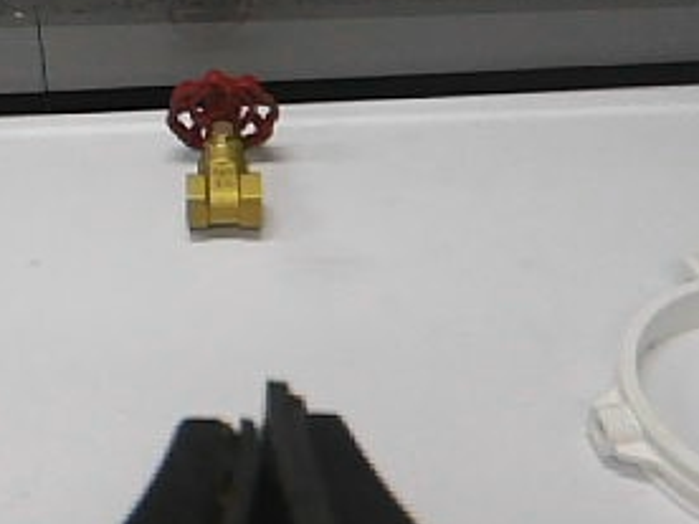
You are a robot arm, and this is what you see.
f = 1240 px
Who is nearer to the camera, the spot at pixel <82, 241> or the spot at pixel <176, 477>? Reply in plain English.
Of the spot at pixel <82, 241> and the spot at pixel <176, 477>, the one in front from the camera's view is the spot at pixel <176, 477>.
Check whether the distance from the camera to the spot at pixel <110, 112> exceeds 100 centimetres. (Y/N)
N
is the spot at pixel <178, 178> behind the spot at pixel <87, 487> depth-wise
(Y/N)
Y
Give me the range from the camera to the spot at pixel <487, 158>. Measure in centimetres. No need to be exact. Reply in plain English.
The image puts the spot at pixel <487, 158> at a depth of 60 centimetres.
